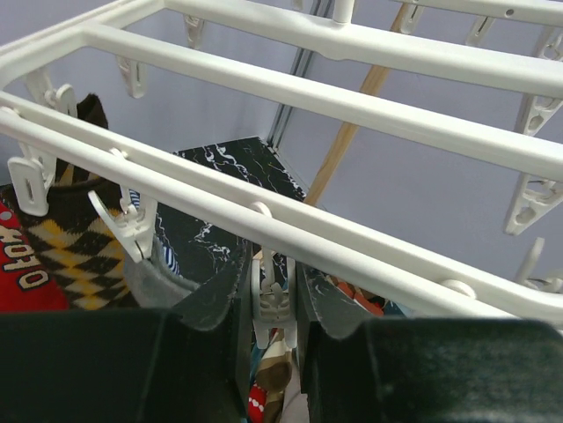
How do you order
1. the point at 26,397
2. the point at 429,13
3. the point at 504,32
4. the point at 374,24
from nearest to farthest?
the point at 26,397
the point at 504,32
the point at 429,13
the point at 374,24

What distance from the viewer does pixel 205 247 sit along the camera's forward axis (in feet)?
2.094

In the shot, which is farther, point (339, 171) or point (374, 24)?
point (339, 171)

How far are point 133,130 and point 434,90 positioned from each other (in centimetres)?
55.9

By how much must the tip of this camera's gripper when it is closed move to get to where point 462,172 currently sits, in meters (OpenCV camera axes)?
(0.306, -0.091, 0.428)

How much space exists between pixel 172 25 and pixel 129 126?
20.4 centimetres

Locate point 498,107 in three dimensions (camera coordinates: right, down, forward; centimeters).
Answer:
(32.4, -16.2, 51.0)

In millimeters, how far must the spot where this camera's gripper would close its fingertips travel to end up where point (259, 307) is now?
29

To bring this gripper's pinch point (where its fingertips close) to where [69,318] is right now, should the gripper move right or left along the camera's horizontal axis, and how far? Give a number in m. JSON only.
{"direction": "left", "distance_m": 0.019}

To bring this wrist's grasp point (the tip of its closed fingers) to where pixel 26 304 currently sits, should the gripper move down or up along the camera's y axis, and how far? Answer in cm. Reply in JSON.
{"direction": "down", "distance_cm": 9.3}

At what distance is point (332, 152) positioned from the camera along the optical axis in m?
0.567

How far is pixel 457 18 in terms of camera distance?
0.496 m

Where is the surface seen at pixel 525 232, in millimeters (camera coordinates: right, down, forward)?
(380, 27, 531)

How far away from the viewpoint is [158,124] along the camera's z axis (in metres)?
0.693

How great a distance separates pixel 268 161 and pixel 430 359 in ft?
2.726

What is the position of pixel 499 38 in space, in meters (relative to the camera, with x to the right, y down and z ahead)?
(0.296, -0.241, 0.464)

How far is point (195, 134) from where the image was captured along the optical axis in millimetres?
773

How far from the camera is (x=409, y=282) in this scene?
0.111 metres

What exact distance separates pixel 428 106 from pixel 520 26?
0.166 m

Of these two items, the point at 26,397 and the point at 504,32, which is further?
the point at 504,32

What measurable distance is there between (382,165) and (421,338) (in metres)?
0.700

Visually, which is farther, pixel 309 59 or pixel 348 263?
pixel 309 59

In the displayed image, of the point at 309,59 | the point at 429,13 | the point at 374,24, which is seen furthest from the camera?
the point at 309,59

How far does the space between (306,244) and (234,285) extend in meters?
0.026

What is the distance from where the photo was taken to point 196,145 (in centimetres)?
80.1

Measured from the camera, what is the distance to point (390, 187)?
0.698m

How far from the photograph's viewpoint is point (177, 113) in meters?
0.700
